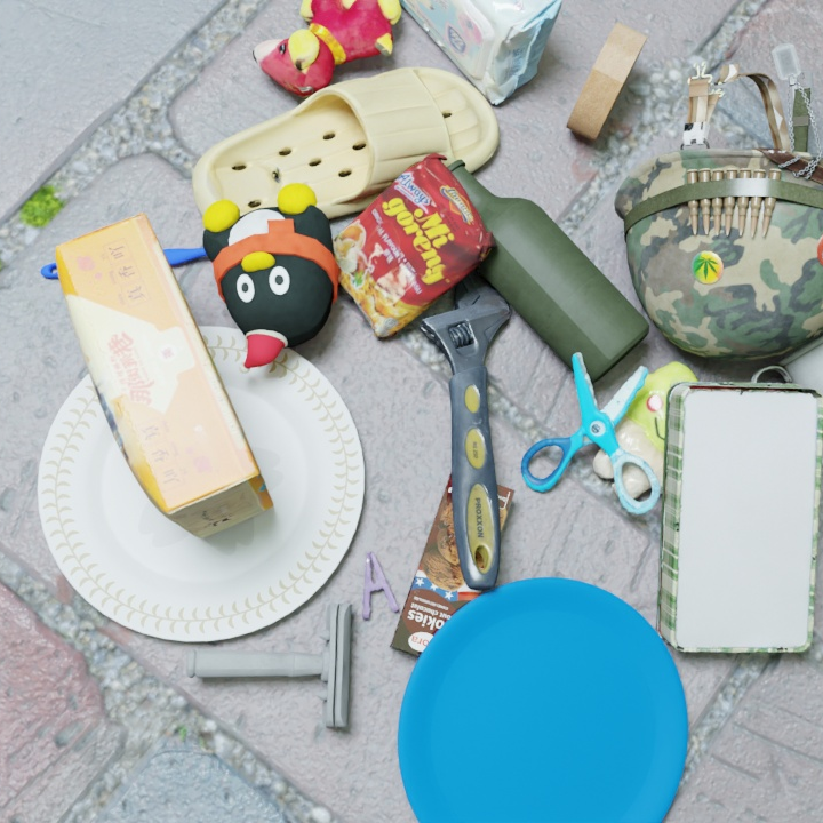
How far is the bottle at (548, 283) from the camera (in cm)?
84.4
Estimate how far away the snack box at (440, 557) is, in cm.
80.2
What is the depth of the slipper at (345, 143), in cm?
85.0
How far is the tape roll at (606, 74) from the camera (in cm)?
87.8
